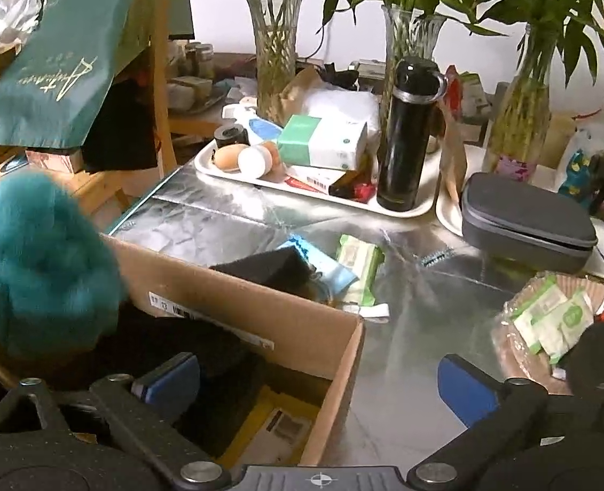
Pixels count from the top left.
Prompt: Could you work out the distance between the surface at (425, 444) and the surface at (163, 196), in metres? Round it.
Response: I'd say 0.55 metres.

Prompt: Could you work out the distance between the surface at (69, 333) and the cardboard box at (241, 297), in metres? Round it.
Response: I'd say 0.14 metres.

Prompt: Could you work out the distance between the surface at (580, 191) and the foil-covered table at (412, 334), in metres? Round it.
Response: I'd say 0.44 metres.

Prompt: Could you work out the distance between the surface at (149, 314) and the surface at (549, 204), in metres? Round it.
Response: I'd say 0.55 metres.

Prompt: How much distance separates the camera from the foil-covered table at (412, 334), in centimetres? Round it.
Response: Maybe 46 centimetres.

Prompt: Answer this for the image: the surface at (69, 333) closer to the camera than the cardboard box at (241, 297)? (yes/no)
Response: yes

